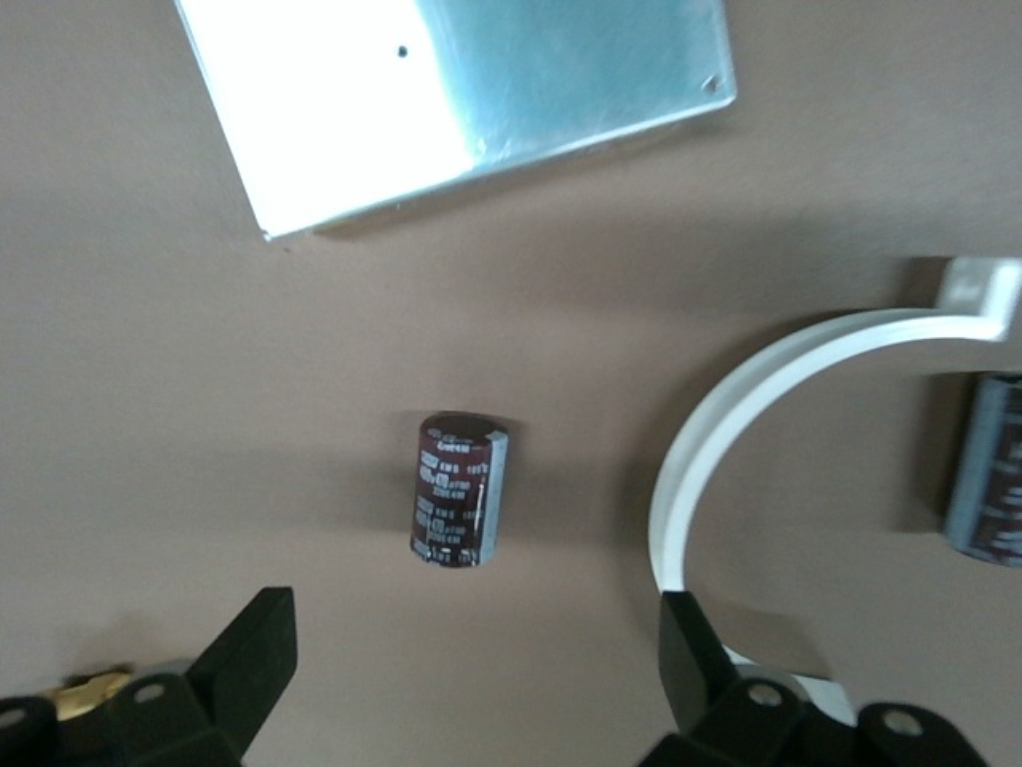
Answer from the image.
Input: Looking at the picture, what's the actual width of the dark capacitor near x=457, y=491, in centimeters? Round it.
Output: 3 cm
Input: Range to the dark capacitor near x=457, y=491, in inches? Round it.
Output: 8 in
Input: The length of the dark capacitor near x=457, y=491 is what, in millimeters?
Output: 53 mm
